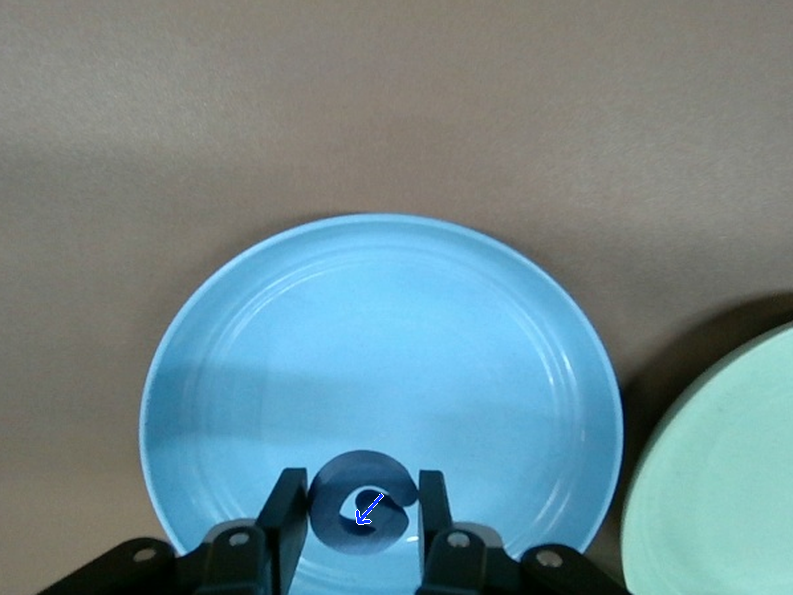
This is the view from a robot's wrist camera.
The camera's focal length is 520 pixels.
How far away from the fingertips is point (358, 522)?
9 millimetres.

